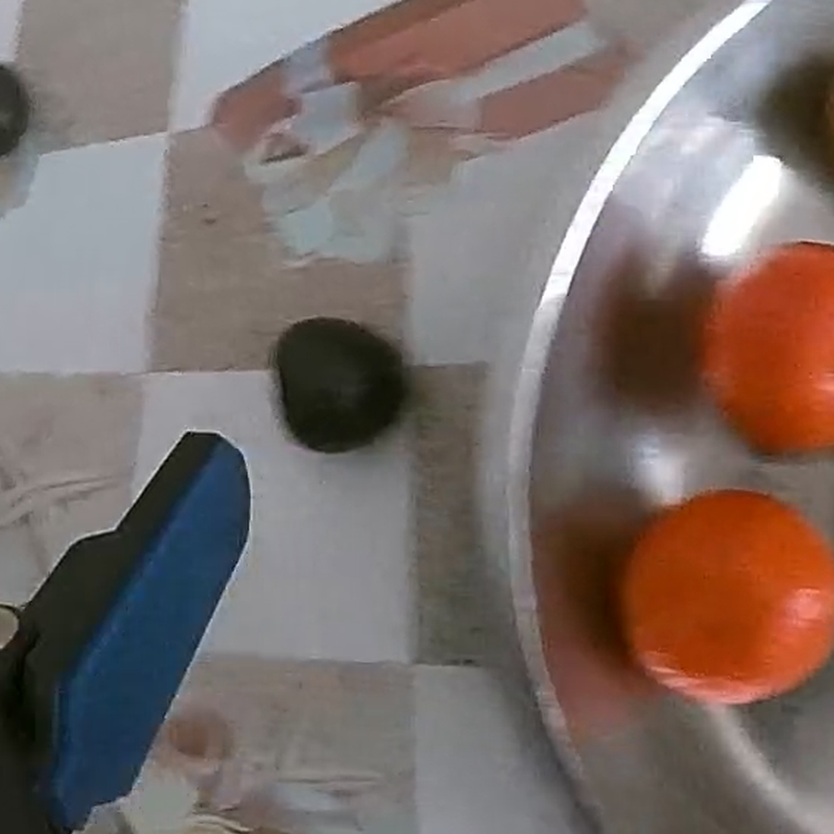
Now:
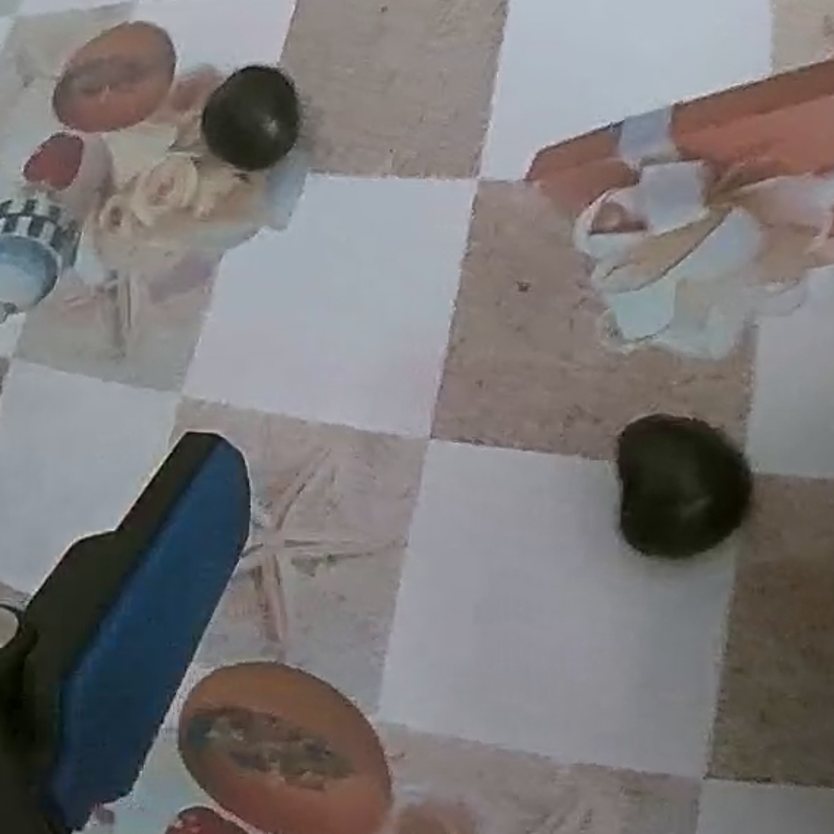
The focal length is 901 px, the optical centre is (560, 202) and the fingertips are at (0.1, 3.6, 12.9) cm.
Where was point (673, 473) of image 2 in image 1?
[325, 370]
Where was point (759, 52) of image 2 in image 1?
out of view
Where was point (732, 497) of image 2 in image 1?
[387, 386]
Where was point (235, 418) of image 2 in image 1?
[1, 382]
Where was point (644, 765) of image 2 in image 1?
[357, 656]
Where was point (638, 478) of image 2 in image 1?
[294, 379]
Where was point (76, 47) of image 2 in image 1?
out of view
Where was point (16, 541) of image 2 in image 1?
out of view
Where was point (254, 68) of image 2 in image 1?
out of view
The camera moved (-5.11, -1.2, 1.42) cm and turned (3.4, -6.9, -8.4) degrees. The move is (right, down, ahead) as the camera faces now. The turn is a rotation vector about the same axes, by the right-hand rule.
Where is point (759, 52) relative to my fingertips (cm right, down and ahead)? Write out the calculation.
In image 1: out of view, so can't triangulate
Depth by eye ≈ 20.9 cm
Right of the camera = (x - centre x) * depth / focal length = (759 - 560) * 20.9 / 901 = 4.6 cm
Down from the camera = (y - centre y) * depth / focal length = (52 - 202) * 20.9 / 901 = -3.5 cm
From the fingertips = (right, down, depth) - fingertips = (4.6, -3.5, 20.9) - (0.1, 3.6, 12.9) = (4.5, -7.1, 8.0) cm
Between the fingers? no
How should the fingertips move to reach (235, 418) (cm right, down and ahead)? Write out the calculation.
In image 1: (1, 382)
Lens distortion: too large to triangulate
Depth by eye ≈ 19.8 cm
Right of the camera ≈ -7.7 cm
Down from the camera ≈ 5.1 cm
From the fingertips = (right, down, depth) - fingertips = (-7.7, 5.1, 19.8) - (0.1, 3.6, 12.9) = (-7.8, 1.5, 6.9) cm
Between the fingers? no
